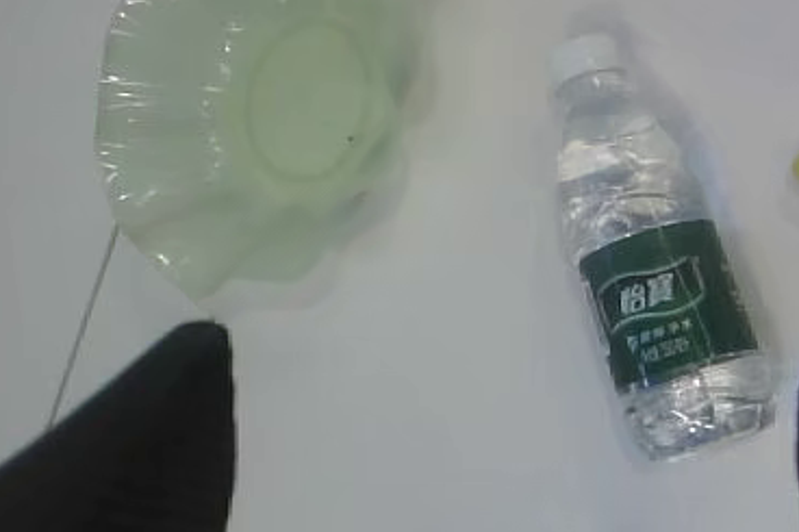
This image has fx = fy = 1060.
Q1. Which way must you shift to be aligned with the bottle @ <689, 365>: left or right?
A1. right

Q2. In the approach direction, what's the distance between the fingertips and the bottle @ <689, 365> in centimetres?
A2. 24.6 centimetres

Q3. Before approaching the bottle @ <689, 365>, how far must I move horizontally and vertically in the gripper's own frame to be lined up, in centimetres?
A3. 7.0 centimetres to the right, 16.0 centimetres down

